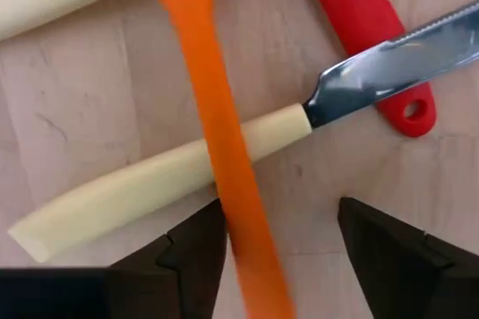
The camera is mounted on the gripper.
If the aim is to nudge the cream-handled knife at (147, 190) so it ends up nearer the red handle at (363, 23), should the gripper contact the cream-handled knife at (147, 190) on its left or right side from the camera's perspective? left
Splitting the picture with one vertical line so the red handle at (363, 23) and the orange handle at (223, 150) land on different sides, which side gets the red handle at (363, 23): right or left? right
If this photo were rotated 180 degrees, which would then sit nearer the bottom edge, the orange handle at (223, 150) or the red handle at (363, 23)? the red handle
